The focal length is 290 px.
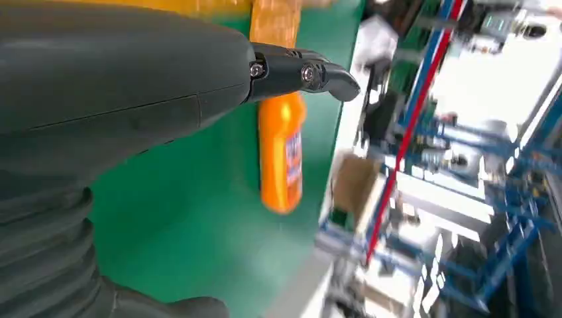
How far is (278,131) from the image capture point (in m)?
0.434

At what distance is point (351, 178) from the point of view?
3.394ft
